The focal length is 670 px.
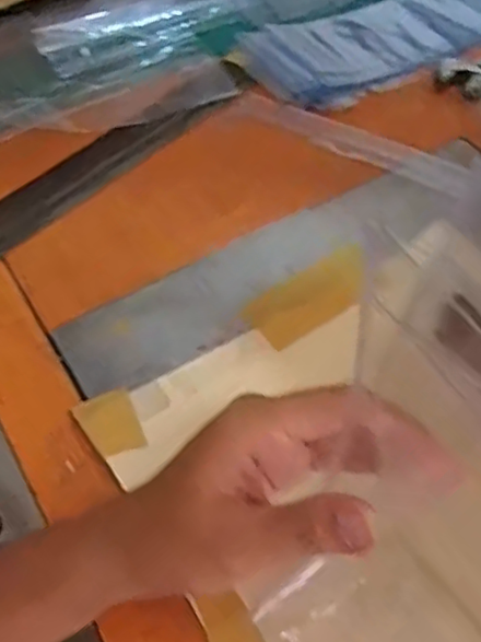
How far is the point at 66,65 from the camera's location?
0.64 meters

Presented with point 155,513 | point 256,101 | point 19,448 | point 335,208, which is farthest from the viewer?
point 256,101

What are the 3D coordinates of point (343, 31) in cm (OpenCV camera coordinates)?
(10.7, -29.9, 66.3)

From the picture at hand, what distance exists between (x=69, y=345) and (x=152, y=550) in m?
0.19

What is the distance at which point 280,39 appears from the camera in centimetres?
60.7

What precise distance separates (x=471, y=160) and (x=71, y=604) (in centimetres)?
48.0

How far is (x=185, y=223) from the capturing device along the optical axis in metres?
0.54

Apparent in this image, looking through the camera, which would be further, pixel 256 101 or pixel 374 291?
pixel 256 101

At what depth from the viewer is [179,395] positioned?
0.43 m

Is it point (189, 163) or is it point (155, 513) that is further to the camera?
point (189, 163)

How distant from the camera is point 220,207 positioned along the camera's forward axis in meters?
0.55

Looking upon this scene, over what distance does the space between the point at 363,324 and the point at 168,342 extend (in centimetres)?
13.3

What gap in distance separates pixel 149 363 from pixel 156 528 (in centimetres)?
16.5

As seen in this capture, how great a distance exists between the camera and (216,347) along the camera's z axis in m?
0.45

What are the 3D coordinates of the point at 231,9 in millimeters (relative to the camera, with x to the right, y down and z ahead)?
(-10, -344, 712)

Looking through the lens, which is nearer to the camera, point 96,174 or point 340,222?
point 340,222

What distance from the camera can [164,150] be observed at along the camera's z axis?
0.57 m

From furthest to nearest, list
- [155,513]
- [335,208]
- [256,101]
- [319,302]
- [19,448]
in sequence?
[256,101] > [335,208] > [319,302] > [19,448] > [155,513]

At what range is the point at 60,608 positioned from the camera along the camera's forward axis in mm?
323

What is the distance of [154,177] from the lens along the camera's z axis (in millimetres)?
558

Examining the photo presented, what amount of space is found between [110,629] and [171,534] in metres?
0.10

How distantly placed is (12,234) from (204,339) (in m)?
0.18

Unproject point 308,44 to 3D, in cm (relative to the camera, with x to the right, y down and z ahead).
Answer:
(6.6, -26.7, 62.3)
